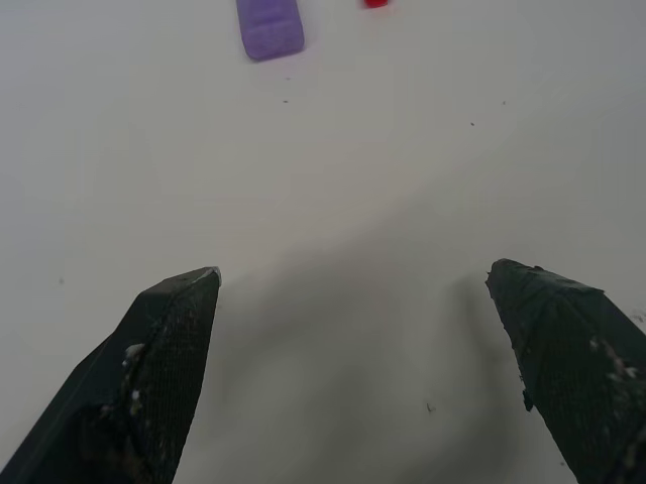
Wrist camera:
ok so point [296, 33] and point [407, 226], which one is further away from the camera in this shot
point [296, 33]
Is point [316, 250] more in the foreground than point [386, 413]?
no
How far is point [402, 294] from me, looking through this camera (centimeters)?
12.5 cm
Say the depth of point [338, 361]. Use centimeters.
11.8 cm
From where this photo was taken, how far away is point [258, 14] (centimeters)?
17.2 cm
